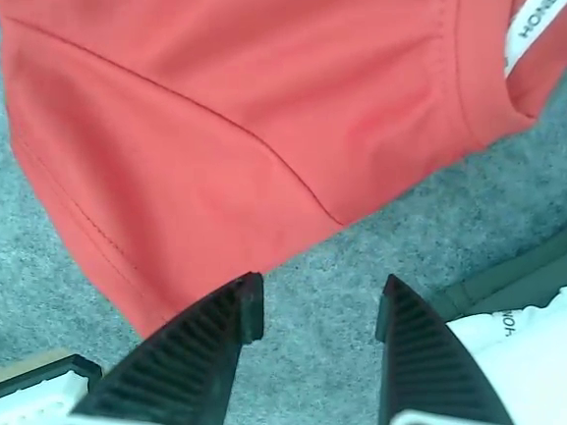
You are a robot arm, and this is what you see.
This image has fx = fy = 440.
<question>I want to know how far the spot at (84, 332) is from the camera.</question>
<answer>21.5 cm</answer>
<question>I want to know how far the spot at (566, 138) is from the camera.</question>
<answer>17.2 cm</answer>
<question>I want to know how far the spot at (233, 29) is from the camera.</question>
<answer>15.5 cm</answer>
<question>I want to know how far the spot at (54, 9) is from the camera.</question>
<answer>15.6 cm</answer>
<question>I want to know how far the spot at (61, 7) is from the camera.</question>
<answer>15.6 cm</answer>
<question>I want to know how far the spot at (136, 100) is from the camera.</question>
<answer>16.8 cm</answer>
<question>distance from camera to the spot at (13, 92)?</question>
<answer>16.8 cm</answer>
